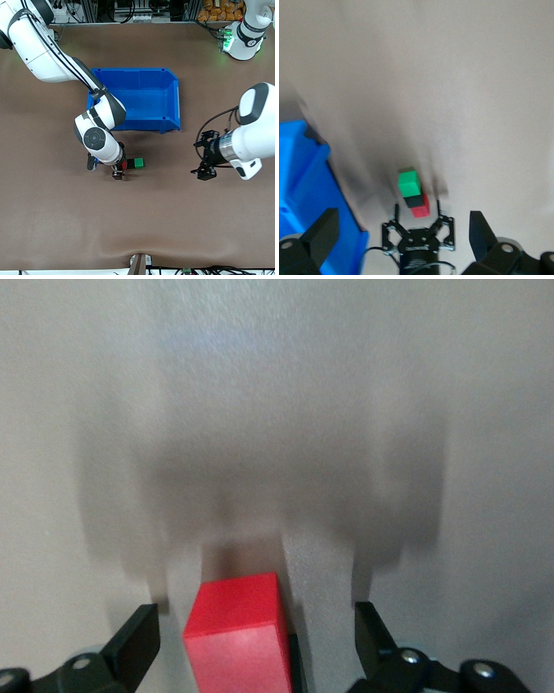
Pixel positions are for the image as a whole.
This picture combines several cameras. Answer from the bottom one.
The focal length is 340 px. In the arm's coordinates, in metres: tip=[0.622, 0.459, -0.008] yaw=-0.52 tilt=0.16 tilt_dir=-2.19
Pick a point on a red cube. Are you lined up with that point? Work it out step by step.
Red cube: at (236, 633)
Where the gripper would land: (257, 608)
Gap right in the picture ≈ -0.005 m
Gap up in the picture ≈ 0.020 m (as if seen from straight overhead; perspective puts the point's pixel below the landing spot)
Picture right, in the arm's axes = (cos(yaw), sin(yaw)) = (cos(-0.52), sin(-0.52)) = (0.868, -0.497)
Picture up, in the arm's axes = (-sin(yaw), cos(yaw)) = (0.497, 0.868)
Move = gap right × picture right + gap up × picture up = -0.005 × (0.868, -0.497) + 0.020 × (0.497, 0.868) = (0.006, 0.020) m
Goal = tip + move = (0.622, 0.459) + (0.006, 0.020) = (0.628, 0.479) m
Length of the move = √(0.006² + 0.020²) = 0.021 m
Lined up (within 0.02 m)? 0.021 ≥ 0.02, so no
